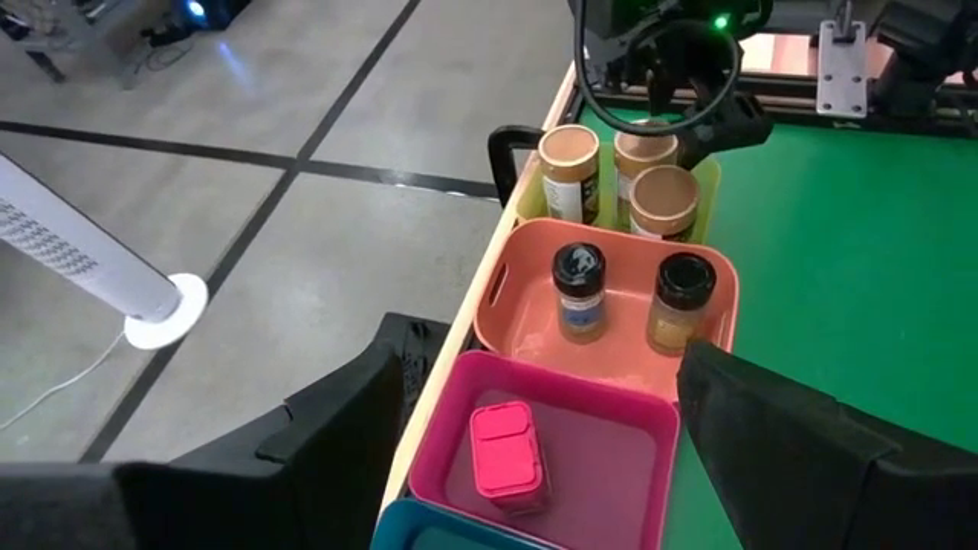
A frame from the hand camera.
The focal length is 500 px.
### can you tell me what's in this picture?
a robot gripper's view of colorful bins holding spice containers along the edge of a green work surface, with a gray floor and a white tower-shaped device off to the left.

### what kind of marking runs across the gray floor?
dark crossing lines

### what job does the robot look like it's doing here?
it seems to be sorting spice containers into different colored bins.

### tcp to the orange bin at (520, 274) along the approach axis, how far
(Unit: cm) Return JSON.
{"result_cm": 37.5}

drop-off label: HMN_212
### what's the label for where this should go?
it should go to HMN_212.

